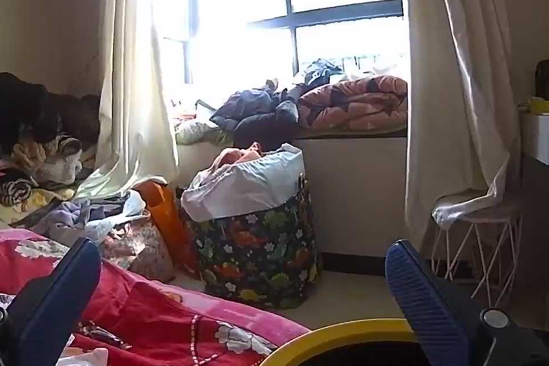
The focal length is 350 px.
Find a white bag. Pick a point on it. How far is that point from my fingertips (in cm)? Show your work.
Where the fingertips would meet: at (246, 242), depth ≈ 12.9 cm
White bag: at (260, 183), depth ≈ 128.1 cm
Forward = object depth − fingertip depth = 128.1 − 12.9 = 115.2 cm
Right of the fingertips ≈ 6.2 cm
Down from the fingertips ≈ 10.4 cm
Total distance = √(forward² + right² + down²) = √(115.2² + 6.2² + 10.4²) = 115.8 cm
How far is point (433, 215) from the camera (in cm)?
112.5
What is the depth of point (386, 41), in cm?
203.9
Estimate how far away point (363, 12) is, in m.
2.091
